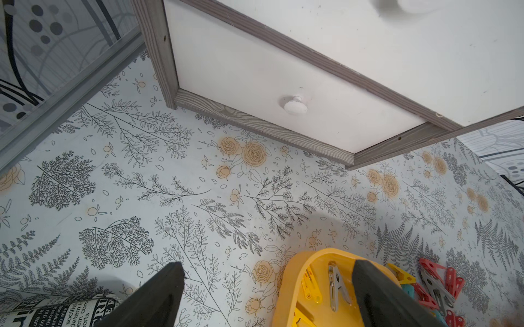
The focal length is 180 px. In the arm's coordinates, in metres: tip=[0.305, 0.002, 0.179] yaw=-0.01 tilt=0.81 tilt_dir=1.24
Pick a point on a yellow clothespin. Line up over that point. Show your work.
Yellow clothespin: pixel (310, 286)
Going straight down, the gripper lands at: (227, 240)
Gap right in the picture ~ 0.116 m
Gap up in the picture ~ -0.059 m
Picture right, in the arm's axes = (cos(yaw), sin(yaw)) = (cos(-0.01), sin(-0.01)) = (1.000, -0.010)
Picture up, in the arm's axes = (-sin(yaw), cos(yaw)) = (0.010, 1.000)
Move = gap right * picture right + gap up * picture up = 0.116 * (1.000, -0.010) + (-0.059) * (0.010, 1.000) = (0.115, -0.060) m
Goal = tip + move = (0.305, 0.002) + (0.115, -0.060) = (0.420, -0.058) m
Length of the move = sqrt(0.115**2 + (-0.060)**2) = 0.130 m
Lined up already (within 0.02 m)? 0.130 >= 0.02, so no
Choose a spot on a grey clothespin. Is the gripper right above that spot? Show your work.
Grey clothespin: pixel (337, 285)
Going straight down, the gripper lands at: (227, 240)
Gap right in the picture ~ 0.161 m
Gap up in the picture ~ -0.061 m
Picture right, in the arm's axes = (cos(yaw), sin(yaw)) = (cos(-0.01), sin(-0.01)) = (1.000, -0.010)
Picture up, in the arm's axes = (-sin(yaw), cos(yaw)) = (0.010, 1.000)
Move = gap right * picture right + gap up * picture up = 0.161 * (1.000, -0.010) + (-0.061) * (0.010, 1.000) = (0.160, -0.063) m
Goal = tip + move = (0.305, 0.002) + (0.160, -0.063) = (0.465, -0.061) m
Length of the move = sqrt(0.160**2 + (-0.063)**2) = 0.172 m
Lined up (within 0.02 m)? 0.172 >= 0.02, so no
